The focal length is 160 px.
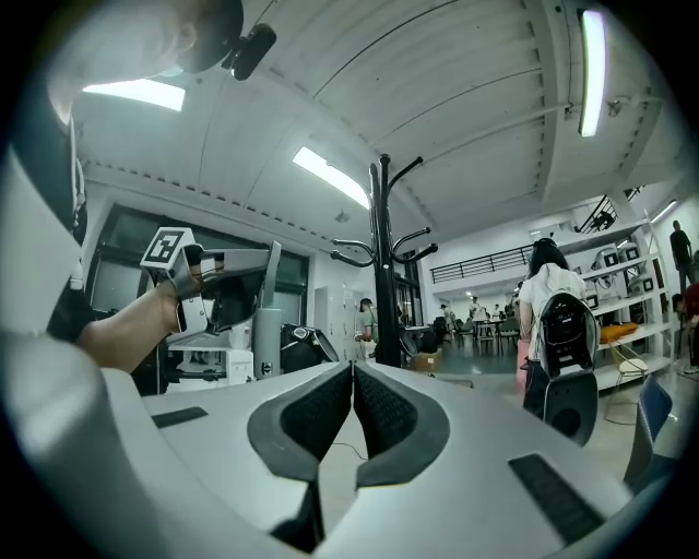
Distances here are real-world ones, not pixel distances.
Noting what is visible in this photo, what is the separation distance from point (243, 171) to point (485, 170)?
2.96 metres

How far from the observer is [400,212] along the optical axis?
2.42m

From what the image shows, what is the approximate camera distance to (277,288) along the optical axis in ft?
9.21

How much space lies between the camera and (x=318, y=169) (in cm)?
130.4

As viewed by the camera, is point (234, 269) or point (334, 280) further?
point (334, 280)

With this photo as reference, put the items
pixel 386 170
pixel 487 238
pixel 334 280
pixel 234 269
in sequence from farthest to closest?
1. pixel 487 238
2. pixel 334 280
3. pixel 386 170
4. pixel 234 269

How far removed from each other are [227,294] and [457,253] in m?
6.36

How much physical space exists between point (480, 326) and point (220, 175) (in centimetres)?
591.9

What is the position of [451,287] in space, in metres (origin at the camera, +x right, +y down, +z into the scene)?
(3.377, 0.273, 5.108)

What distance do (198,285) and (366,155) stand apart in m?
1.73

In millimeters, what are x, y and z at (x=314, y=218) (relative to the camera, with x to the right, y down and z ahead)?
(-620, -988, 2547)

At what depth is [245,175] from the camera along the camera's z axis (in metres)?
1.59

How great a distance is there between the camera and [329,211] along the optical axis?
7.841ft

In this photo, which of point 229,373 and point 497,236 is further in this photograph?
point 497,236

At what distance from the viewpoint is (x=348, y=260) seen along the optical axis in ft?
1.28

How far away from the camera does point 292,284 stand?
302.0 centimetres

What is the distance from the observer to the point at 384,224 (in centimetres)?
38.7

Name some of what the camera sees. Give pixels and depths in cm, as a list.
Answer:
- coat rack [382, 274]: 39.6 cm
